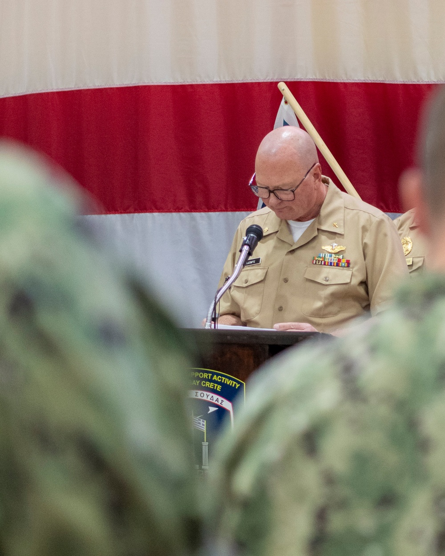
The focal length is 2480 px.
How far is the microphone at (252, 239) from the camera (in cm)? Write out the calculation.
Edge pixels: (259, 225), (248, 255)
Physical span across the line of sight ~ 7.8 cm
Span in the image = sqrt((259 - 248)**2 + (255 - 225)**2) = 32 px
Distance from the camera = focal length * physical span / span in the image = 2480 * 7.8 / 32 = 604.5 cm
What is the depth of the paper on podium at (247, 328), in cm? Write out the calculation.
Edge pixels: (211, 324), (276, 331)
Physical span across the line of sight ~ 15.7 cm
Span in the image = sqrt((276 - 211)**2 + (331 - 324)**2) = 65 px
Distance from the camera = focal length * physical span / span in the image = 2480 * 15.7 / 65 = 599.0 cm
